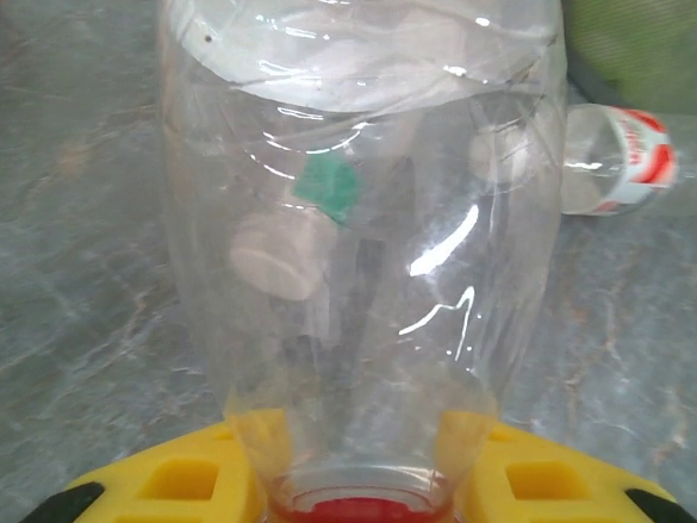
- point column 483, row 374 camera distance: 9.9 inches
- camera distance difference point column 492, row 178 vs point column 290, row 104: 2.0 inches
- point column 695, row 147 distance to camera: 11.8 inches
